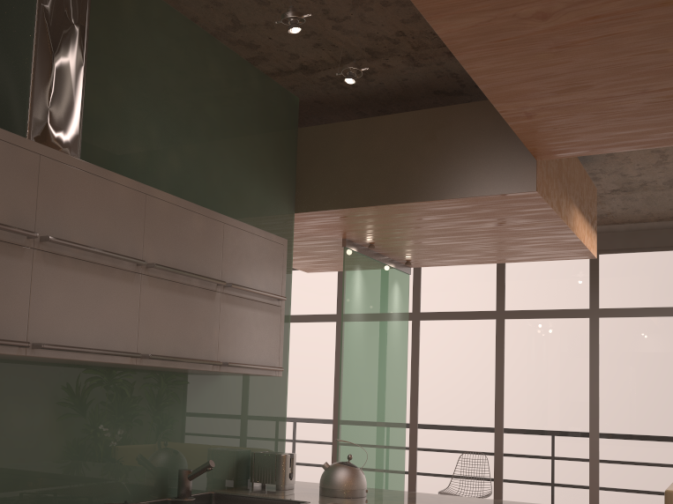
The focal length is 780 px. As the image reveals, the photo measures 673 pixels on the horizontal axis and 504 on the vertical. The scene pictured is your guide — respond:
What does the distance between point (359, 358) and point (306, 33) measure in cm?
259

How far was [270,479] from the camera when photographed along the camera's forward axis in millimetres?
4311

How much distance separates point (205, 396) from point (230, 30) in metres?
2.00

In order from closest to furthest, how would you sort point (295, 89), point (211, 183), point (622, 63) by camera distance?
point (622, 63) < point (211, 183) < point (295, 89)

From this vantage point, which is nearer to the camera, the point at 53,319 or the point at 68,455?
the point at 53,319

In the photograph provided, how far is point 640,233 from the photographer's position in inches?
327

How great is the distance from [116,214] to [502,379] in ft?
21.2

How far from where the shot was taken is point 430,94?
5.14 metres

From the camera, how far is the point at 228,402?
4.31 m

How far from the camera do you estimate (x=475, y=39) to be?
3031mm

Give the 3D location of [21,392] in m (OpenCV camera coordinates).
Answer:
(-1.26, 0.56, 3.06)

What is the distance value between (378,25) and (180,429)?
2362 mm

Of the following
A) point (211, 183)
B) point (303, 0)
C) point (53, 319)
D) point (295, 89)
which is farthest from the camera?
point (295, 89)

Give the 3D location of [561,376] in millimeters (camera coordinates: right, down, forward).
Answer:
(2446, 1360, 8430)

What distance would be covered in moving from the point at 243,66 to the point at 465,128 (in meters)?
1.36

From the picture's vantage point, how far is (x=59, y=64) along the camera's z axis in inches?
118

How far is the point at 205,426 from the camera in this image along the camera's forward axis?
4109 millimetres

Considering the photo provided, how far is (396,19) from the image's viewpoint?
4.18m

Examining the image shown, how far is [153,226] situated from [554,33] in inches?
68.6

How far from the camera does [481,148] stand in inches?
182

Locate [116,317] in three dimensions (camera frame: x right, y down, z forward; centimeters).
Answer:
(-86, 26, 303)

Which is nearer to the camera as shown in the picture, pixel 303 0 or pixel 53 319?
pixel 53 319
